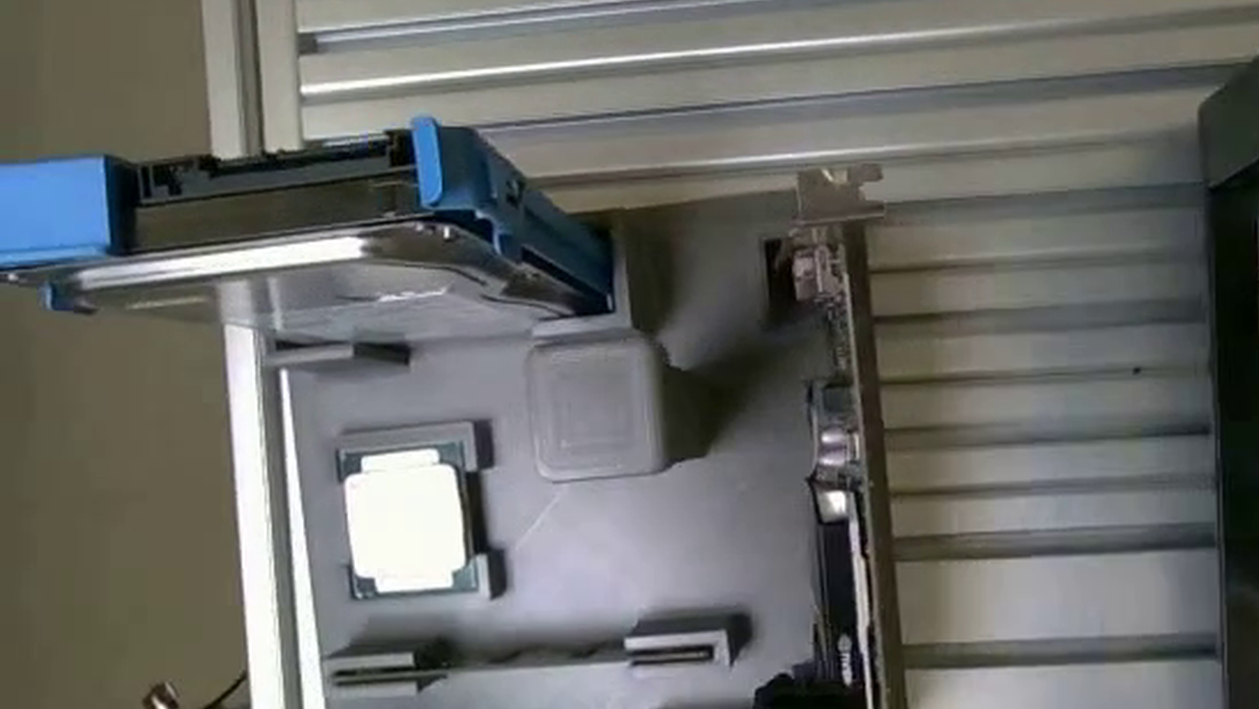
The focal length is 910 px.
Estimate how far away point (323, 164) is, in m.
0.178
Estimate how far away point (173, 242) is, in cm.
18.2
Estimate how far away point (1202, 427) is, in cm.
31.3
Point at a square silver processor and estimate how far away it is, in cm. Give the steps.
Location: (406, 479)
Opposite edges: (405, 428), (418, 593)
Size in pixels = sqrt((418 - 405)^2 + (593 - 428)^2) = 166 px
Real size: about 5.9 cm
Depth = focal length * real size / size in pixels = 910 * 5.9 / 166 = 32.3 cm
